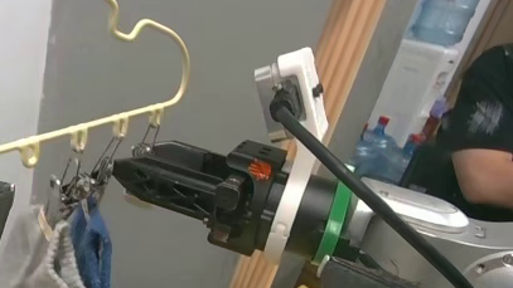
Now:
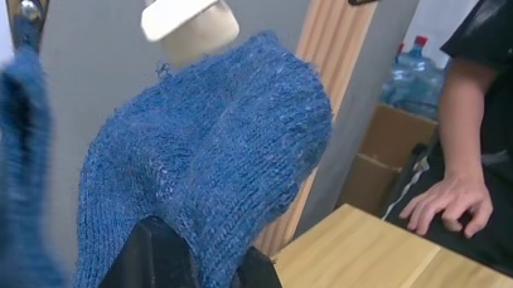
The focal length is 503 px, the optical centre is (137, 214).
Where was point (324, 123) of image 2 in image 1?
moved
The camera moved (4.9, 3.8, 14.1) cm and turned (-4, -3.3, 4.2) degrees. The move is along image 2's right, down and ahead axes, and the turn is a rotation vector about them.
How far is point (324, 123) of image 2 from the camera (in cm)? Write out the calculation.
Match in image 1: it moved, so can't triangulate
Depth ≈ 8.2 cm
